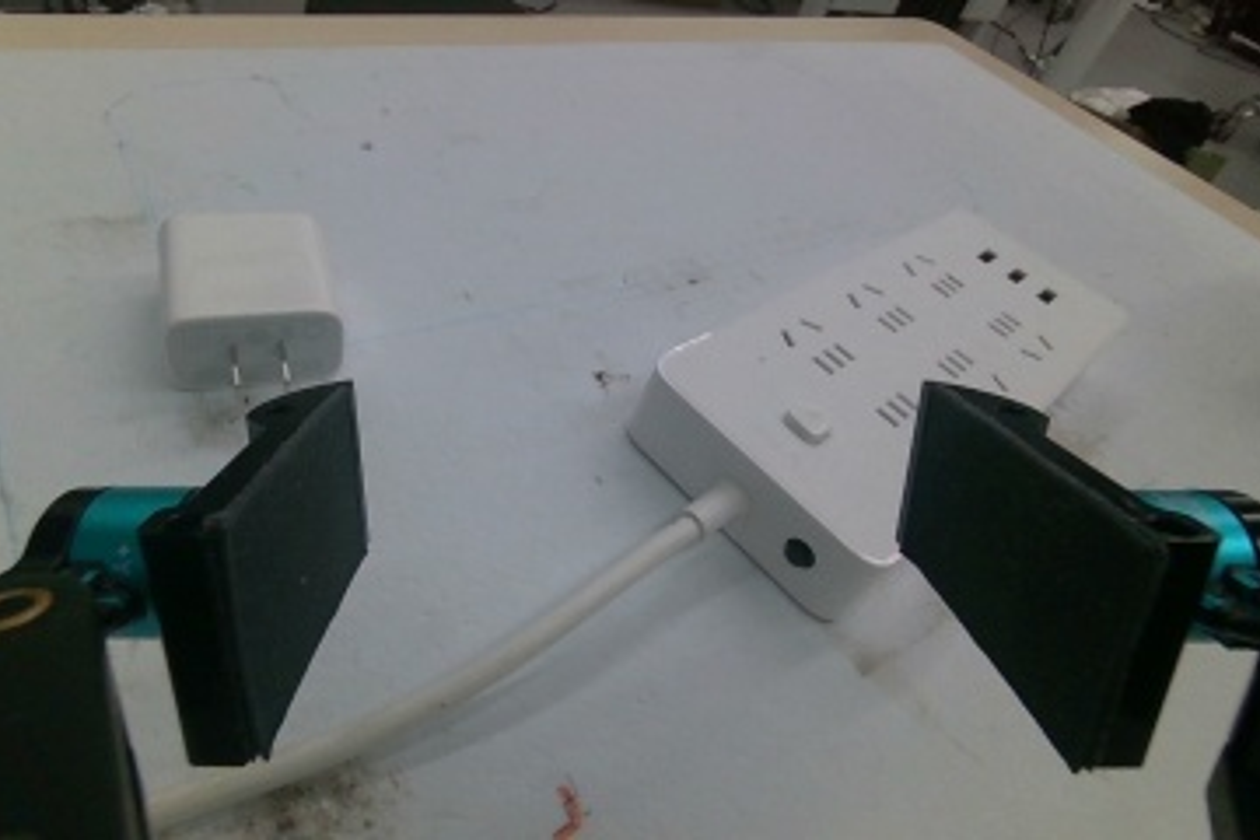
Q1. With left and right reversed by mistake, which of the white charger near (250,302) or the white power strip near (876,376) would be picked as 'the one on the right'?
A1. the white charger

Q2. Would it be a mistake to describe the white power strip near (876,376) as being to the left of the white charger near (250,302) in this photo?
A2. yes

